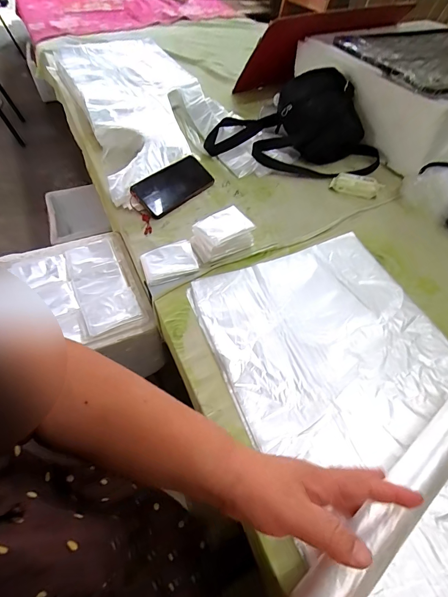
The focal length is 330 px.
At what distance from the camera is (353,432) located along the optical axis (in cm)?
37.8

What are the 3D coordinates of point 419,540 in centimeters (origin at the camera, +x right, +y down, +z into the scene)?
(19.2, 23.8, 31.4)

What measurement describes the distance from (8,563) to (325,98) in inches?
33.21

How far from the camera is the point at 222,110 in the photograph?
844 mm

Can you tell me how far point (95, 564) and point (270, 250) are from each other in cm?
47.4

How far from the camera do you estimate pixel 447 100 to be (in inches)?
22.56

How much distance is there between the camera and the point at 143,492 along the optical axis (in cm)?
39.7

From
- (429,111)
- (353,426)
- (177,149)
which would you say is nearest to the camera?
(353,426)

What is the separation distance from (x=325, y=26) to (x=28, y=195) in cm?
155.7

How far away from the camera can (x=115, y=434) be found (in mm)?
288

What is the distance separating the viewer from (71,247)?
2.173 ft

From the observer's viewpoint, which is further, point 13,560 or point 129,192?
point 129,192

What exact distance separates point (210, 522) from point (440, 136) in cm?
74.9

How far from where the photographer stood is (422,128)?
2.000 ft

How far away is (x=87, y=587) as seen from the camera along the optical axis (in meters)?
0.197

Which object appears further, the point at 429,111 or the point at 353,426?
the point at 429,111

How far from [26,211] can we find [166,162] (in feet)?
4.529

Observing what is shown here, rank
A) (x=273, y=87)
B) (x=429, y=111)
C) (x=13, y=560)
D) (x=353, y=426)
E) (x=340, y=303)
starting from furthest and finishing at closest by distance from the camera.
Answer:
1. (x=273, y=87)
2. (x=429, y=111)
3. (x=340, y=303)
4. (x=353, y=426)
5. (x=13, y=560)

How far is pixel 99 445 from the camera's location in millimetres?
290

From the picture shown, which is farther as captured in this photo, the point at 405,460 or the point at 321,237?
the point at 321,237

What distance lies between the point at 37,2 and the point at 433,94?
6.328 ft

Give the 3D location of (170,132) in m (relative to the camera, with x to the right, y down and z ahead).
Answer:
(-0.114, -0.354, 0.727)

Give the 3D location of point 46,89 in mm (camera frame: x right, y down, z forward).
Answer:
(-1135, -1345, 2221)
